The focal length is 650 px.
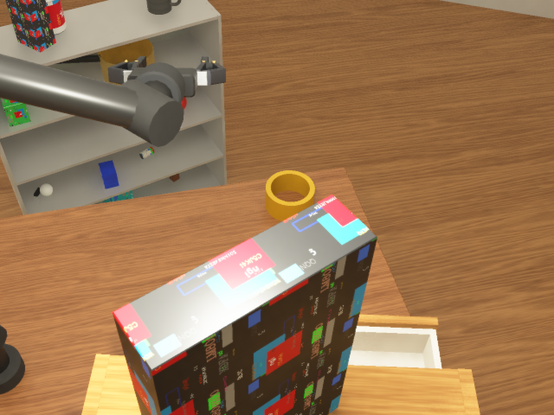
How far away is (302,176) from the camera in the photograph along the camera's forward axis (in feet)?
4.175

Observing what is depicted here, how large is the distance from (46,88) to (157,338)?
0.342m

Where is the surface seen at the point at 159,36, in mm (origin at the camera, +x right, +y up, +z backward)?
(-396, 577, -2181)

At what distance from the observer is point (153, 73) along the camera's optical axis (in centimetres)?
78.4

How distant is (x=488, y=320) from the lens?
7.155 feet

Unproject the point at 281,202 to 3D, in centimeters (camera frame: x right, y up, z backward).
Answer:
(0.9, 0.9, -122.4)

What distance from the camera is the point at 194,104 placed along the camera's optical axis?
228.0 cm

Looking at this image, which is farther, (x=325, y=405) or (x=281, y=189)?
(x=281, y=189)

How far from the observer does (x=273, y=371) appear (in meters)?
0.548

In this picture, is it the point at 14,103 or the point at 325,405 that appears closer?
the point at 325,405

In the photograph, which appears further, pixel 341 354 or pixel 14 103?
pixel 14 103

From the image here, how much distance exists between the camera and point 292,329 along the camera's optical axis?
0.518m

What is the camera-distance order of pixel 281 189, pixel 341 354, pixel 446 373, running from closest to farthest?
pixel 341 354 < pixel 446 373 < pixel 281 189

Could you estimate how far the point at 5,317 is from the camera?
1091mm

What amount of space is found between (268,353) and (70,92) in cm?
35.0

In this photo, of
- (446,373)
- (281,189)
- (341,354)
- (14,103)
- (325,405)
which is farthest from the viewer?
(14,103)

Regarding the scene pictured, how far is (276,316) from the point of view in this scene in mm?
486

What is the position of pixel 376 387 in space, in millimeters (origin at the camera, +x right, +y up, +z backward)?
(116, -209, -748)

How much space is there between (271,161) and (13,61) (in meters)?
2.033

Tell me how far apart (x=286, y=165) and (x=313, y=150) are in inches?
5.93

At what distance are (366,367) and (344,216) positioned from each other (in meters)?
0.311

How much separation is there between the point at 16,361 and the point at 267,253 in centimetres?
67.4

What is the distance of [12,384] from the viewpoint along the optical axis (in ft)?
3.263
